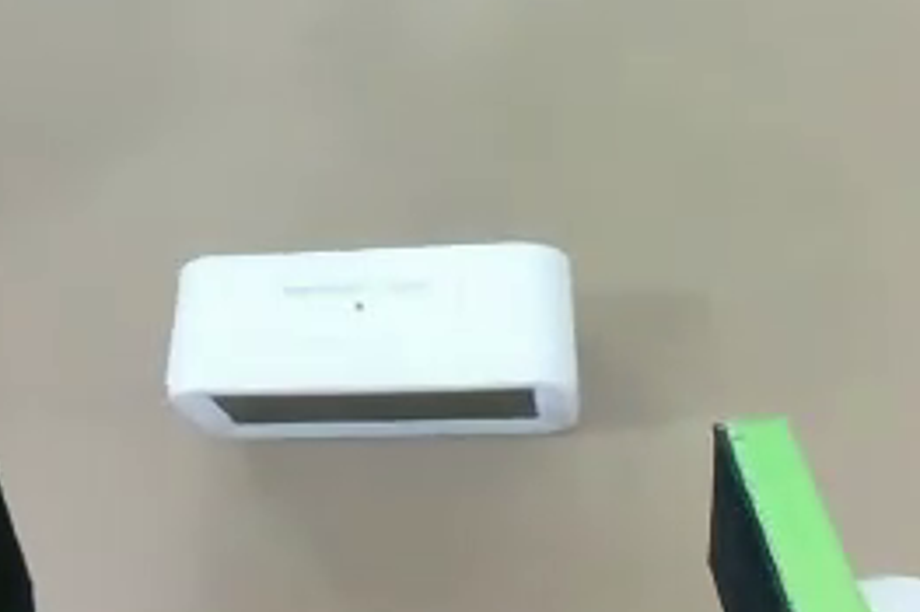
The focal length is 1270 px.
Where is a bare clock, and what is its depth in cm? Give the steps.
Pixel: (372, 340)
Endpoints: (168, 347), (574, 336)
Size in the image = √((574 - 168)² + (347 - 336)²) = 406 px
Actual size ≈ 13.3 cm
Depth = focal length · actual size / size in the image = 1270 · 13.3 / 406 = 41.6 cm
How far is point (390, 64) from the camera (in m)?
0.526
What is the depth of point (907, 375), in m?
0.430
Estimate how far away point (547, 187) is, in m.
0.489
